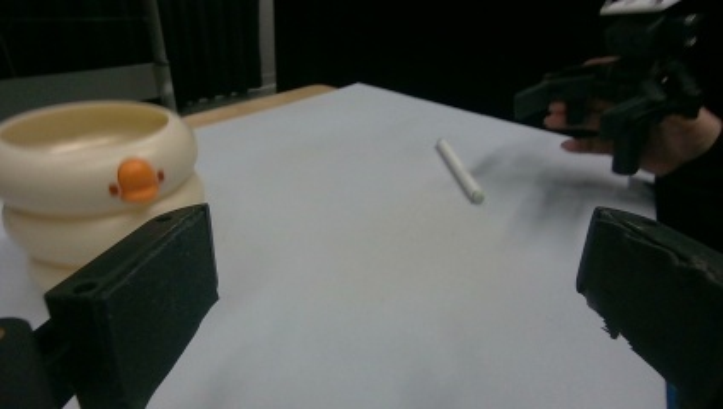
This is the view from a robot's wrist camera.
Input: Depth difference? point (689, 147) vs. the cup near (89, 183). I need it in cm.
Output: 18
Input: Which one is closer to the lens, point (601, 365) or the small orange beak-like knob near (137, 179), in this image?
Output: small orange beak-like knob near (137, 179)
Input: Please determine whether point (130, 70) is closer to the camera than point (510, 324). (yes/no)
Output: No
